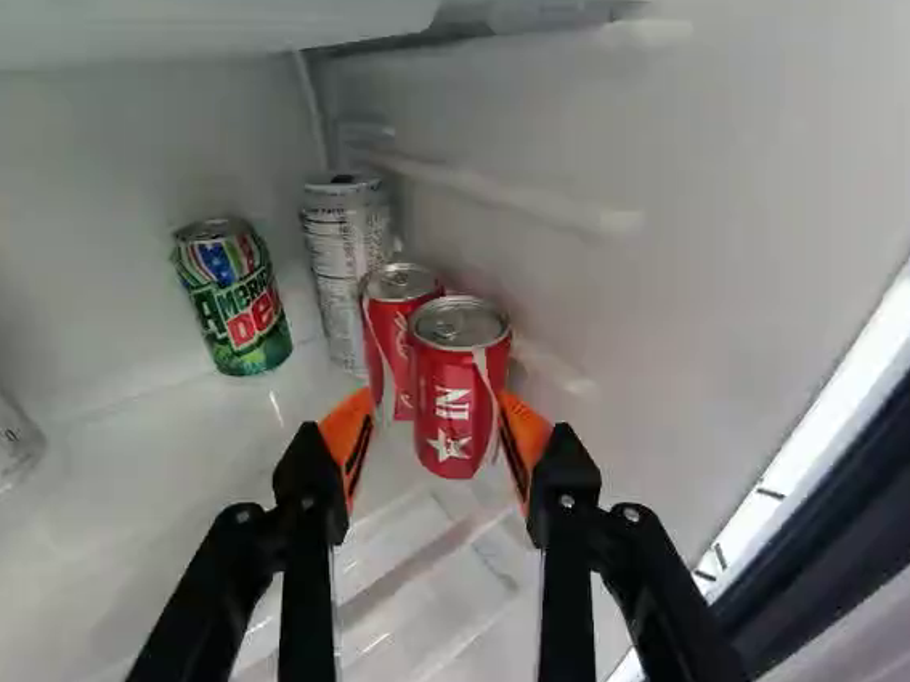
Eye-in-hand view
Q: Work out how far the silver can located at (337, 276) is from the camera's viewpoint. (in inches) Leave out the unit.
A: 10.7
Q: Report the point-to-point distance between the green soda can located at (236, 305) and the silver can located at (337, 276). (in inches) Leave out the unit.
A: 3.3
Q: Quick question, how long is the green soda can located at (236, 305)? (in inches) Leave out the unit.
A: 5.0
